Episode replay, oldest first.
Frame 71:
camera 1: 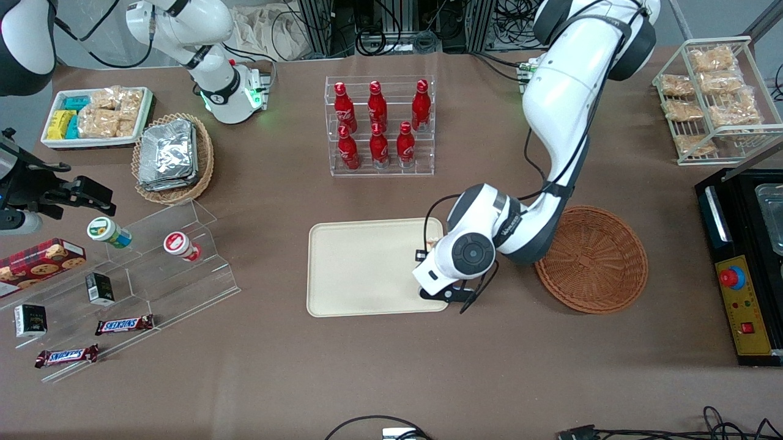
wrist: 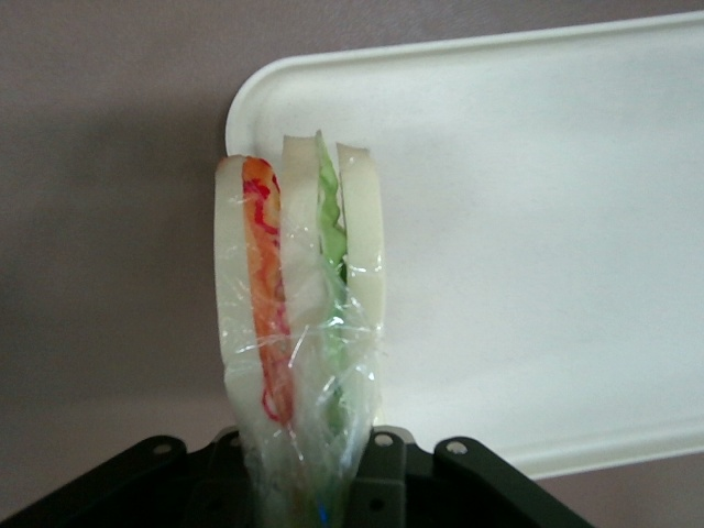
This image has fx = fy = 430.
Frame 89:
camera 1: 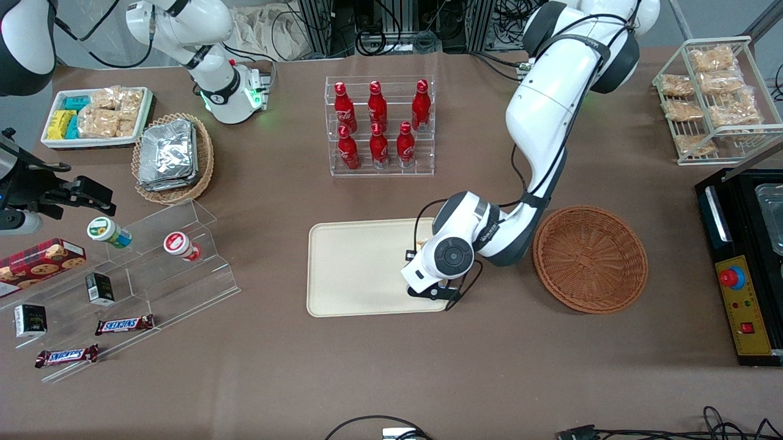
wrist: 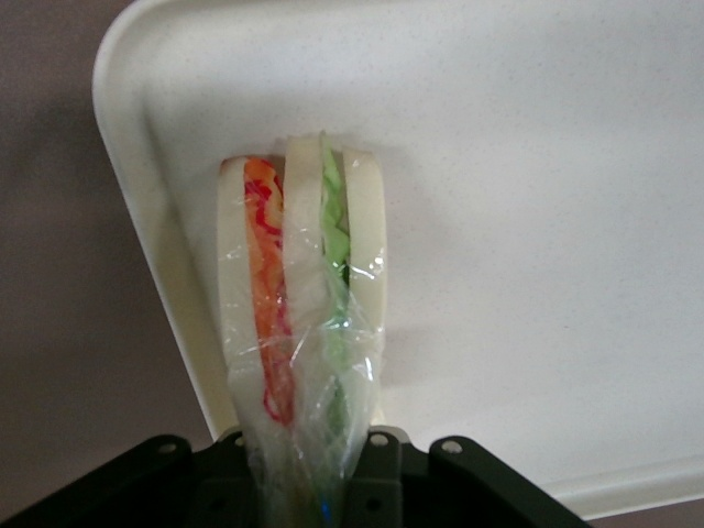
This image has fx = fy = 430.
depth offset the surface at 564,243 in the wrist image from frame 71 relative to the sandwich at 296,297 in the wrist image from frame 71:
12.1 cm
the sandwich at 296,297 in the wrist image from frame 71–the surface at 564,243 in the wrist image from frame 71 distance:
17.9 cm
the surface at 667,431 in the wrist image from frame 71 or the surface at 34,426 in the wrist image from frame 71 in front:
The surface at 34,426 in the wrist image from frame 71
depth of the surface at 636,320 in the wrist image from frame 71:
26.0 cm
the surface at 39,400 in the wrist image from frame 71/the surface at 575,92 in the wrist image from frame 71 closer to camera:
The surface at 575,92 in the wrist image from frame 71
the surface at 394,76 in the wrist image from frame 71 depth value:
18.8 cm
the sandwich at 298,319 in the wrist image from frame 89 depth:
10.9 cm
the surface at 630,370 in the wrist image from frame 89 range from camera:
21.1 cm
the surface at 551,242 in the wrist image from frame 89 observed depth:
17.7 cm
